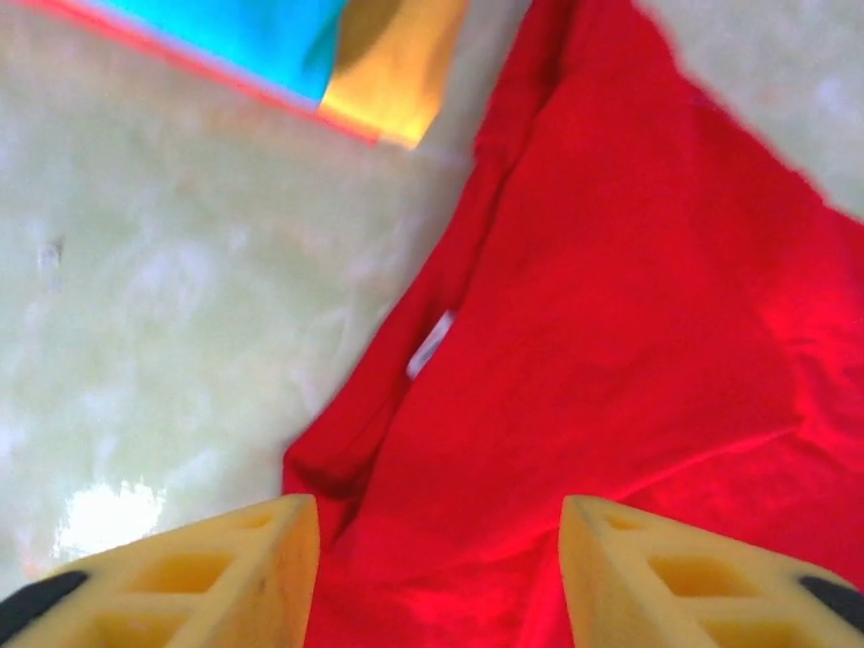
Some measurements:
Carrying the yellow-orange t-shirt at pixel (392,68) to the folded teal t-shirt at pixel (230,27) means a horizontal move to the left in the frame.
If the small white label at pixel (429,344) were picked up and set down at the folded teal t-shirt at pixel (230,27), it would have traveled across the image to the left.
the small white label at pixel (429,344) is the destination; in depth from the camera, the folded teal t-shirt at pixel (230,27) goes farther
